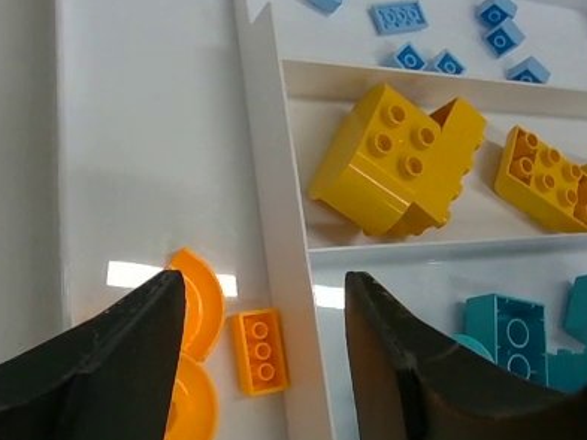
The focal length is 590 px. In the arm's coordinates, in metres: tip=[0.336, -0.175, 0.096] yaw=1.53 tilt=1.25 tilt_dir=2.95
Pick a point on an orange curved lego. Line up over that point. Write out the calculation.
Orange curved lego: pixel (193, 412)
Spot straight below the gripper: (192, 326)
Error right in the image ≈ 0.002 m
Error up in the image ≈ -0.031 m
Image right, in the arm's axes = (cos(yaw), sin(yaw)) = (cos(1.53), sin(1.53)) = (0.041, 0.999)
Image up, in the arm's axes = (-sin(yaw), cos(yaw)) = (-0.999, 0.041)
Move = error right × image right + error up × image up = 0.002 × (0.041, 0.999) + (-0.031) × (-0.999, 0.041) = (0.031, 0.001) m
Goal = tip + move = (0.336, -0.175) + (0.031, 0.001) = (0.367, -0.174) m
Length of the move = √(0.031² + 0.001²) = 0.031 m
Already lined up (within 0.02 m)? 0.031 ≥ 0.02, so no
